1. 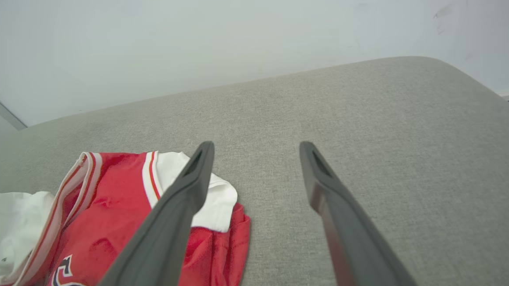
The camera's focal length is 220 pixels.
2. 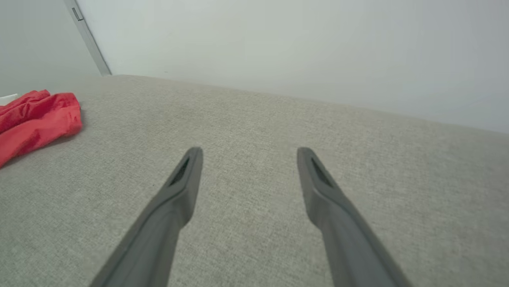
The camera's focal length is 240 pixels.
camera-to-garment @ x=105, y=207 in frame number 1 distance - 23.2 cm
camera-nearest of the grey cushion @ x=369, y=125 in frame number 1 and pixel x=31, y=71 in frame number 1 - the grey cushion @ x=369, y=125 in frame number 1
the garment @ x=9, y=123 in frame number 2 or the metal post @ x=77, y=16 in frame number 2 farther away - the metal post
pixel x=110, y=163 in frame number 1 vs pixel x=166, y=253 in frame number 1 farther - pixel x=110, y=163 in frame number 1
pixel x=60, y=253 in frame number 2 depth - 17.3 cm
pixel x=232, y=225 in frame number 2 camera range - 18.0 cm
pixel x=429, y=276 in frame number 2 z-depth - 14.3 cm
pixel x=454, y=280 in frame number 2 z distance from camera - 14.0 cm
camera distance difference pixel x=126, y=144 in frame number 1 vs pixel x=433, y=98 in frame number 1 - 5.4 cm
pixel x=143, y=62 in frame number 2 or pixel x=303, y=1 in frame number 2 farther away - pixel x=143, y=62 in frame number 2
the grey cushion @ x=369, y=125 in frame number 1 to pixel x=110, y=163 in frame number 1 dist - 34.0 cm
